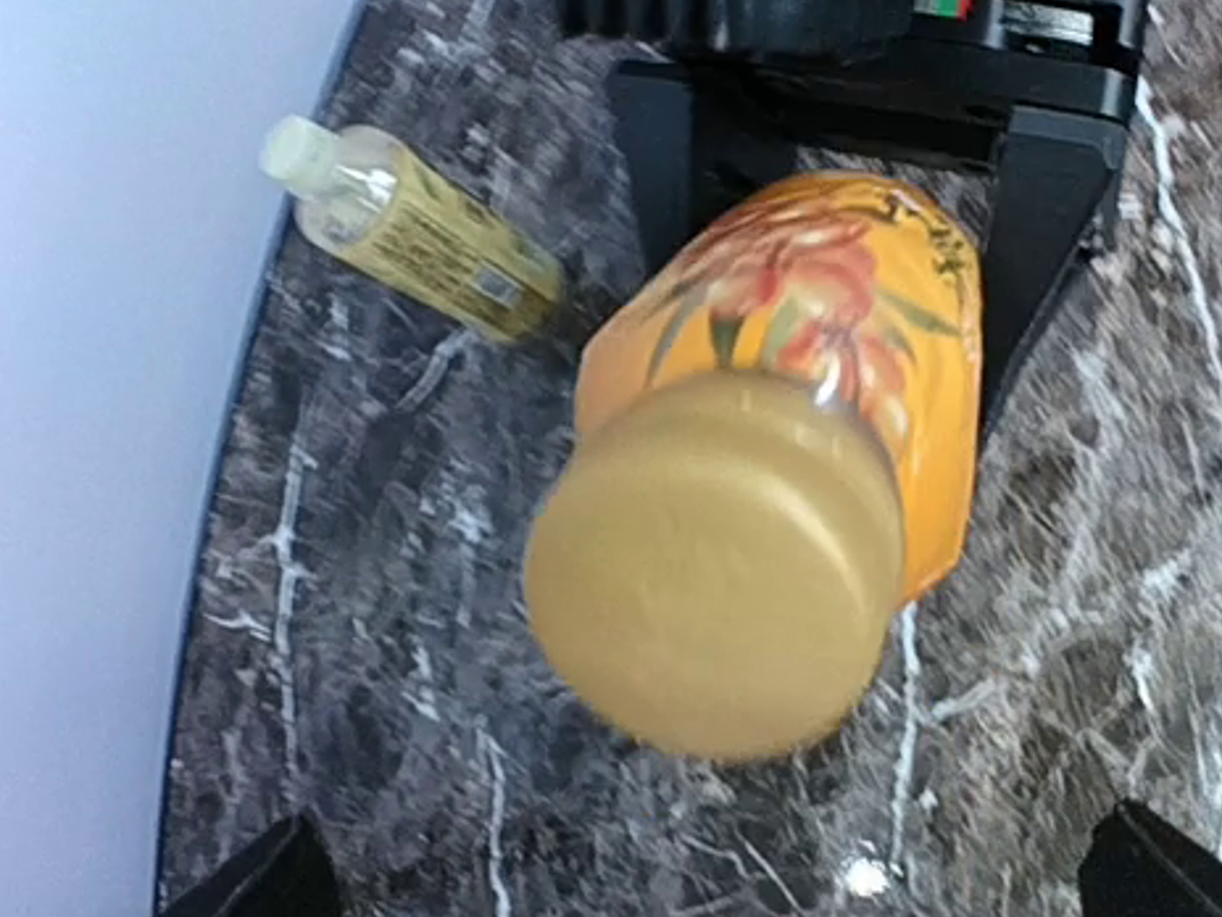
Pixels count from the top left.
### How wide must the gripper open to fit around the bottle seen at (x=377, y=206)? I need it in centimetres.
5.6

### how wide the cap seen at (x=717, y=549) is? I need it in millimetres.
40

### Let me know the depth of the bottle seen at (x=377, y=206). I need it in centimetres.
38.1

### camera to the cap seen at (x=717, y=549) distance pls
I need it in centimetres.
9.5

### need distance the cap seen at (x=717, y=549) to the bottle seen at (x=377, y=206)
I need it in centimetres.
33.5

